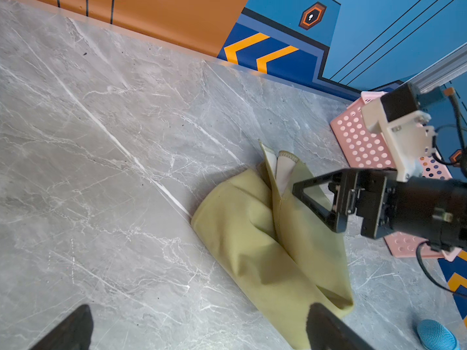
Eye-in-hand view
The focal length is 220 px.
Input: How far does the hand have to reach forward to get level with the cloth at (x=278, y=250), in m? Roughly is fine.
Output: 0.16
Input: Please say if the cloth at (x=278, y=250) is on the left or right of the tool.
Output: right
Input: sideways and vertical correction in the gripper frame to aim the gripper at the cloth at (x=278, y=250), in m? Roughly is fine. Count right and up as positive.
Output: 0.10, -0.10
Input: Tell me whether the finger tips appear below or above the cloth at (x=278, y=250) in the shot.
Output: below
